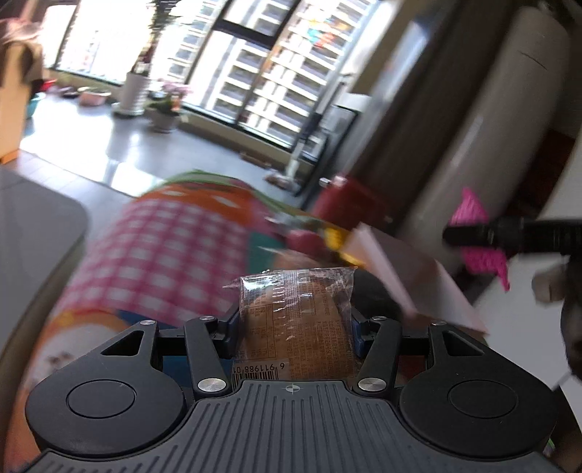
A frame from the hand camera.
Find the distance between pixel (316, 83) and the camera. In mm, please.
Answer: 2583 millimeters
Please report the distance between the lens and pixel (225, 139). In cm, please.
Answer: 259.6 centimeters
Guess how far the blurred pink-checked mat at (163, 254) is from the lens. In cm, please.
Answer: 23.4 centimeters
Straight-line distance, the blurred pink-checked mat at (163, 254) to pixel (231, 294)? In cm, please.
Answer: 7.5 centimeters
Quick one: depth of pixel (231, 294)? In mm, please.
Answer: 242 millimeters
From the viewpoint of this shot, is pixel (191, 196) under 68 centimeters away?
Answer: yes
